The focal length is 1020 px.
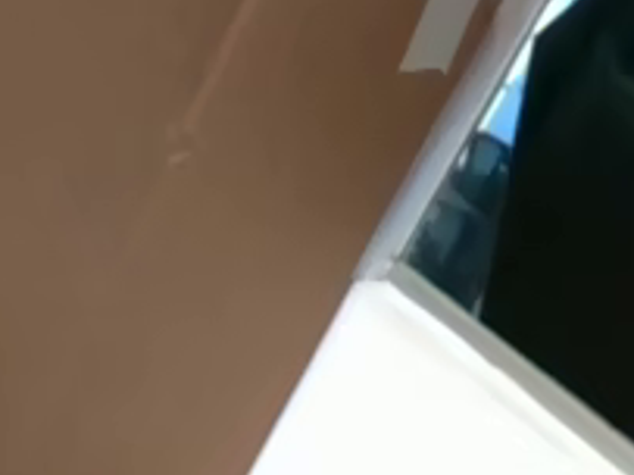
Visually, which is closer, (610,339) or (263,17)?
(263,17)

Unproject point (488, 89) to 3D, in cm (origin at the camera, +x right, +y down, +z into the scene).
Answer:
(13.6, -11.6, 79.9)

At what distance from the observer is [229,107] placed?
659mm

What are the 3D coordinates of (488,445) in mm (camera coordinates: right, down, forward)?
(126, 153, 731)

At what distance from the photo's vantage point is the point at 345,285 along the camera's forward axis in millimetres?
817

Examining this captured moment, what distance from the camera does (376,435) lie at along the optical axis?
795 mm

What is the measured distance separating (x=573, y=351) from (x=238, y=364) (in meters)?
0.251

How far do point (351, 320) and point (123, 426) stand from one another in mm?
193

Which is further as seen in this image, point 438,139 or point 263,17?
point 438,139

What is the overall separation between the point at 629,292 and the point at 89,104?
379 millimetres

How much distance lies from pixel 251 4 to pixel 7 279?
8.36 inches

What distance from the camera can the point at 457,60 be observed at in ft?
2.511

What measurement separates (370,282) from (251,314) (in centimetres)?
10.7

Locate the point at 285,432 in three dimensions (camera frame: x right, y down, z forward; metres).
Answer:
(-0.024, 0.162, 0.851)

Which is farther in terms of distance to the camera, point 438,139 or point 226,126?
point 438,139

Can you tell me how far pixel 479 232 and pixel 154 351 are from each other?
0.261 meters

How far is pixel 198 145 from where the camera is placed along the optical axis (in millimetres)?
660

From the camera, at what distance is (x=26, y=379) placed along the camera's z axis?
67.1cm

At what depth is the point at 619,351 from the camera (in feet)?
2.323

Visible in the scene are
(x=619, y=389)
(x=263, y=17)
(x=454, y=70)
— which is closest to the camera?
(x=263, y=17)

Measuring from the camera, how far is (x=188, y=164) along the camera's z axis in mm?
661

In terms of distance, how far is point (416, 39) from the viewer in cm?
72.9

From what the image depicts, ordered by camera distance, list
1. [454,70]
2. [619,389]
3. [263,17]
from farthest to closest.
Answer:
[454,70] > [619,389] > [263,17]
